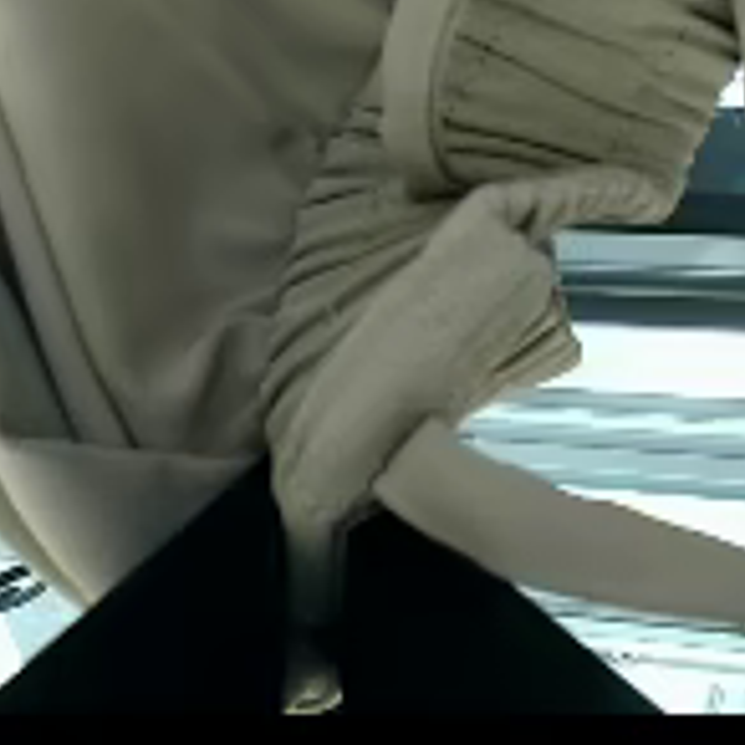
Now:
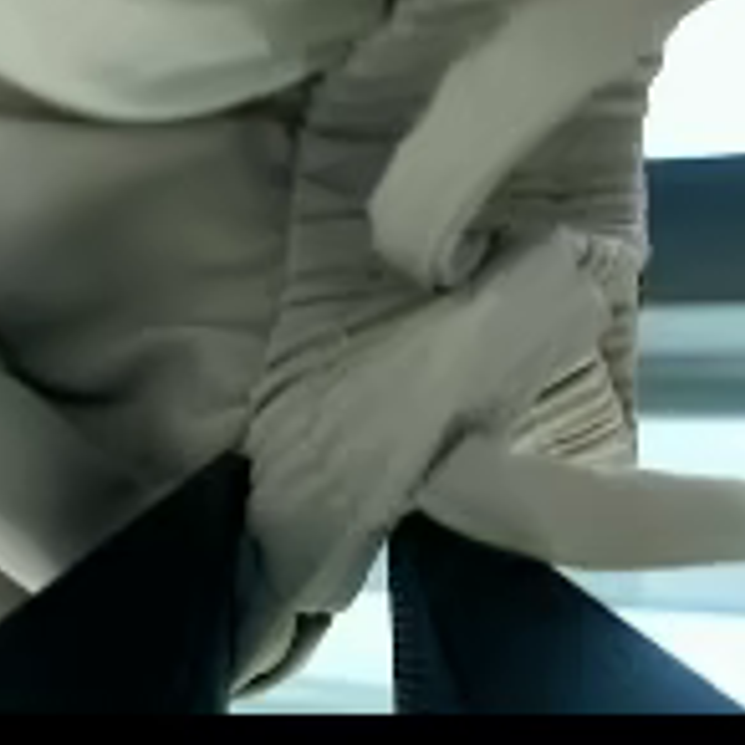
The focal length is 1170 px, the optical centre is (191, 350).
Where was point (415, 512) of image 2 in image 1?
on the gripper
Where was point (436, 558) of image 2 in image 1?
on the gripper
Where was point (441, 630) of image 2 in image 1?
on the gripper
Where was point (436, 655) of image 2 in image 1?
on the gripper
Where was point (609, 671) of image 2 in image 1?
on the gripper
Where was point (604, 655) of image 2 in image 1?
on the gripper
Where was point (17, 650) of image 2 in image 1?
on the gripper
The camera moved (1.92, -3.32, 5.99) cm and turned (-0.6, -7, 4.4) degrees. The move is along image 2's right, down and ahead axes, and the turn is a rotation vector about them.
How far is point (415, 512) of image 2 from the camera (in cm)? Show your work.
Match in image 1: it moves with the camera, so can't triangulate
Estimated depth ≈ 14.1 cm
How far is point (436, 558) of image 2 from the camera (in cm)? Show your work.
Match in image 1: it moves with the camera, so can't triangulate
Estimated depth ≈ 13.1 cm
